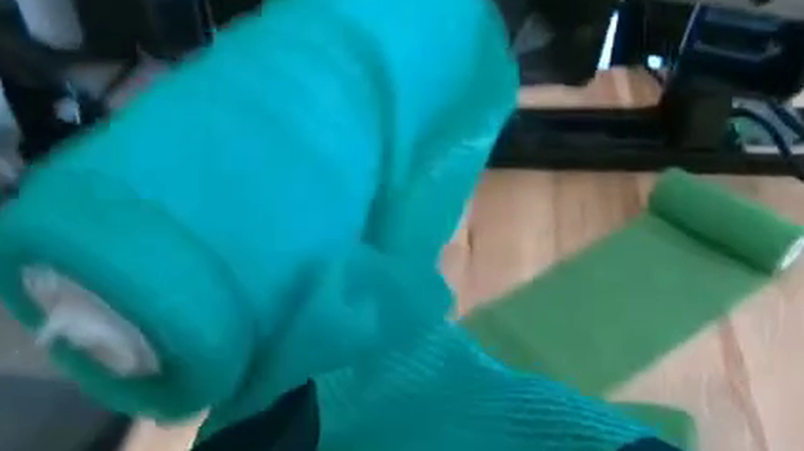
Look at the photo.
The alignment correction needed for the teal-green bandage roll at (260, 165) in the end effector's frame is 1.0 inches to the left and 1.7 inches up.
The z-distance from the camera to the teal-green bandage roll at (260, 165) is 3.6 inches.
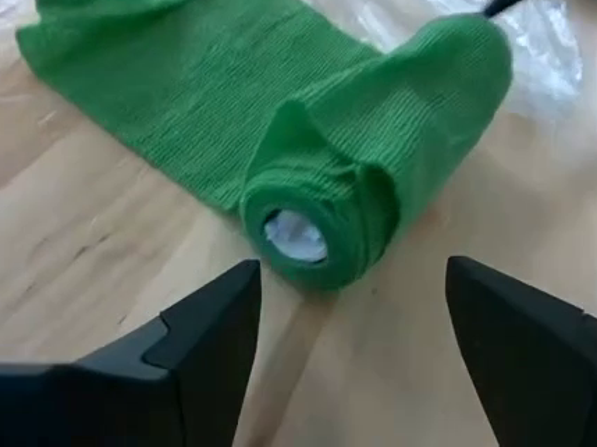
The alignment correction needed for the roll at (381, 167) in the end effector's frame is 0.3 inches to the right and 1.1 inches up.
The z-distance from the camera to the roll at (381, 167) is 4.0 inches.
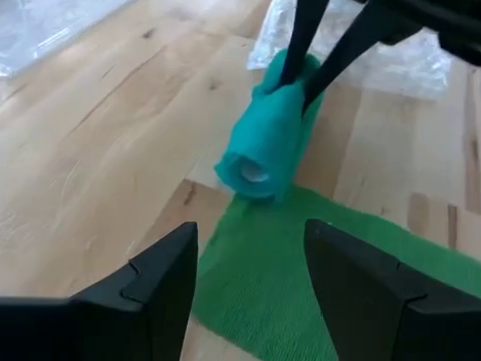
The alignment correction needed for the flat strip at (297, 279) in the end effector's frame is 1.2 inches to the right and 1.9 inches down.
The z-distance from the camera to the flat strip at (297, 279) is 6.6 inches.
